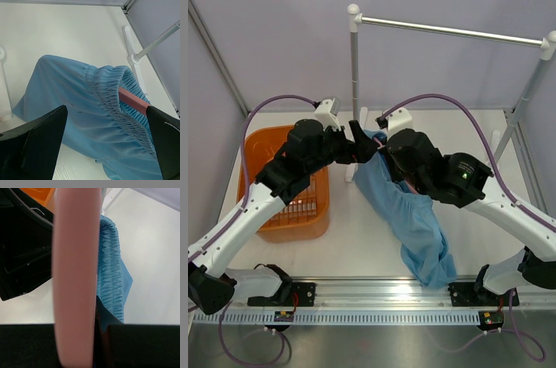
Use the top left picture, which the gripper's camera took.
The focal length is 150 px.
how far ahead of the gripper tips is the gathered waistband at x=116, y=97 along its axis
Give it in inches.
0.4 inches
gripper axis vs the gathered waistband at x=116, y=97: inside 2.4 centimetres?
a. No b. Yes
b.
